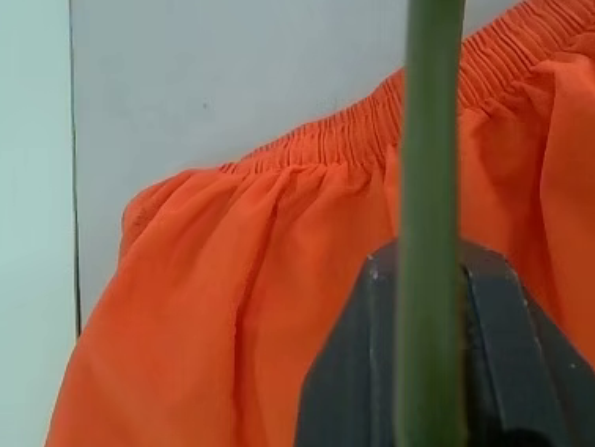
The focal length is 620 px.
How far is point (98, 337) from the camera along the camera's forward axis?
198 mm

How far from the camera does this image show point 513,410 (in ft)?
0.194

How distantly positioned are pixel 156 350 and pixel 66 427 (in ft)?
0.126

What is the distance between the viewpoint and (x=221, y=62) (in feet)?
1.058

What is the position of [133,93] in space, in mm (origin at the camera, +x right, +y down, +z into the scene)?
(-88, -71, 347)

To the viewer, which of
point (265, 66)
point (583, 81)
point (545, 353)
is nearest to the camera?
point (545, 353)

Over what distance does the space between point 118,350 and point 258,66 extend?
16.7 centimetres

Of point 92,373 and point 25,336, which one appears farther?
point 25,336

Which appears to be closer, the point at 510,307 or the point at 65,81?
the point at 510,307

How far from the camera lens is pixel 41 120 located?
374mm

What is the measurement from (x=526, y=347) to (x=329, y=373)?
0.070ft

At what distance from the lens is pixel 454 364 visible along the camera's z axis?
64mm

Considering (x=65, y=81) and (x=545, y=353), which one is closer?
(x=545, y=353)

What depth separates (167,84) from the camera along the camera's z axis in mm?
336

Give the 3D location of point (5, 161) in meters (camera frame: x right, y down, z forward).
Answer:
(-0.168, -0.036, 0.378)

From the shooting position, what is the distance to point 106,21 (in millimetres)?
371

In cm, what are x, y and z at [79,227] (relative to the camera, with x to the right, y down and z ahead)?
(-11.3, 0.2, 34.0)

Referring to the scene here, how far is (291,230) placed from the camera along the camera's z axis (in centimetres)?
20.5

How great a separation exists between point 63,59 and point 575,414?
1.234 ft

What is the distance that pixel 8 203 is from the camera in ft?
1.207

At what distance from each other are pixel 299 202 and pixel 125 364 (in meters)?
0.074

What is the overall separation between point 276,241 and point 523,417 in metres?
0.150

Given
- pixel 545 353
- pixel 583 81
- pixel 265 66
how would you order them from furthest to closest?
1. pixel 265 66
2. pixel 583 81
3. pixel 545 353
